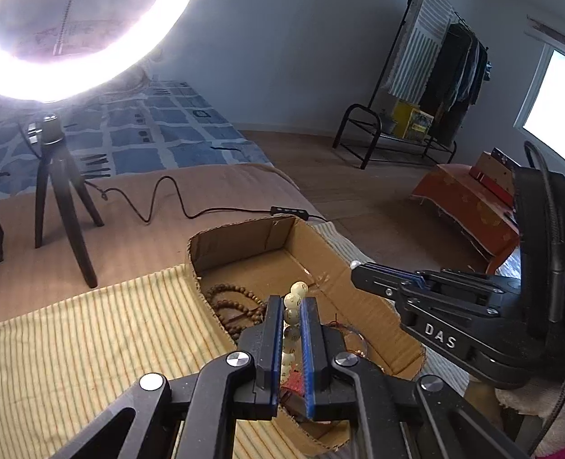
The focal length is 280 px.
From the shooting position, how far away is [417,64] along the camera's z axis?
62.17 inches

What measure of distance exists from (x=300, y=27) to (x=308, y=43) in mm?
137

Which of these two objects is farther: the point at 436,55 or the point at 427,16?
the point at 436,55

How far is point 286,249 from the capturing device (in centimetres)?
41.5

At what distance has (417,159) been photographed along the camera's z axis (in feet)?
8.506

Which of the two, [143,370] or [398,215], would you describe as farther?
[398,215]

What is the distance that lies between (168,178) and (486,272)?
59.32 inches

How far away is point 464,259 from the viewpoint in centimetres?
127.7

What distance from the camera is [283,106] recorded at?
183.7 cm

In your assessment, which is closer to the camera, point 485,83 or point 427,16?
point 427,16

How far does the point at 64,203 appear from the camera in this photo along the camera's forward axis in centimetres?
24.2

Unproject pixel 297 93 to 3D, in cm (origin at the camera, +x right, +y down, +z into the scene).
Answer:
(10.2, -96.8, 181.6)

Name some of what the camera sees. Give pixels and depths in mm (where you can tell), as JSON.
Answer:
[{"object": "cardboard box", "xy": [244, 238], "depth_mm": 358}, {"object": "yellow striped cloth", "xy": [40, 356]}, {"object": "cream bead bracelet", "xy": [292, 302]}]

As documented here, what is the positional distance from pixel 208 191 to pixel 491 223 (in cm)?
144.3

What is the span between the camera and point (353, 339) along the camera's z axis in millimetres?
317

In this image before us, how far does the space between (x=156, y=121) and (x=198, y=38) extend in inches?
34.63

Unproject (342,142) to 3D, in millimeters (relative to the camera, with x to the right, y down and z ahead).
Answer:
(465, -684, 2086)

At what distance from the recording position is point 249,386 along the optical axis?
74 millimetres
